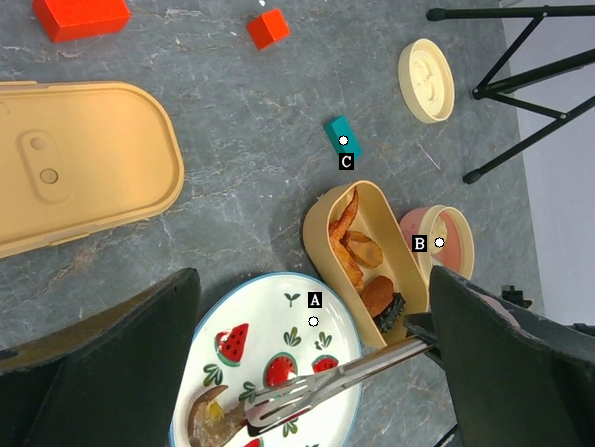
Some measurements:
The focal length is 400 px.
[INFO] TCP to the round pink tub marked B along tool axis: 23 centimetres
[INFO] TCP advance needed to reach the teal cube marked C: 27 centimetres
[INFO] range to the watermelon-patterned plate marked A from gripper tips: 26 centimetres
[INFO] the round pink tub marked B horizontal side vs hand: right
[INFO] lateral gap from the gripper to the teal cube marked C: right: 3 centimetres
